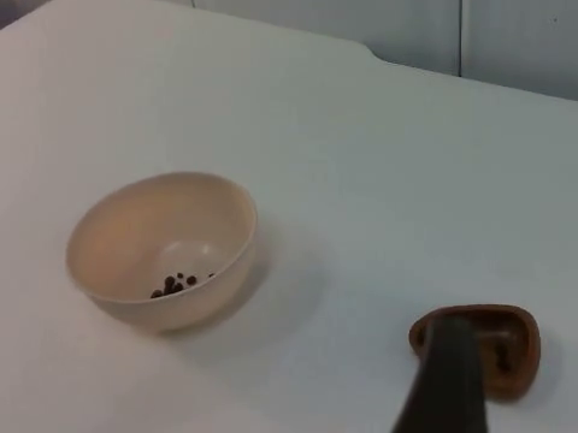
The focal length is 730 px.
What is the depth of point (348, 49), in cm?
91.9
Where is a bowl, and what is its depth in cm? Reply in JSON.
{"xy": [181, 225], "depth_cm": 64.5}
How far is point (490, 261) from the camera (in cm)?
62.4
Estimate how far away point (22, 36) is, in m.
0.994
